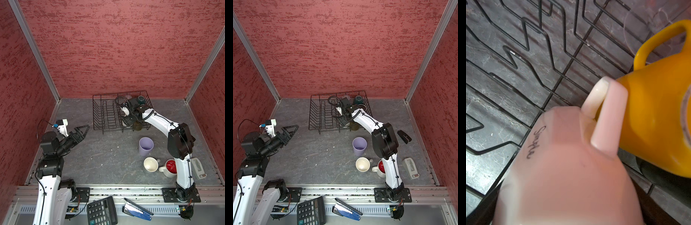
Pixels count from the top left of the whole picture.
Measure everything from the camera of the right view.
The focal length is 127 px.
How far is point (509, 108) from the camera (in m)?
0.18
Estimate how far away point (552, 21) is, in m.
0.18
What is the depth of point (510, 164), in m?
0.18
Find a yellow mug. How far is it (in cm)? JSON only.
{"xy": [659, 120], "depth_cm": 7.9}
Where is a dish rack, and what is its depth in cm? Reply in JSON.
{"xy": [482, 126], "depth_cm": 17.5}
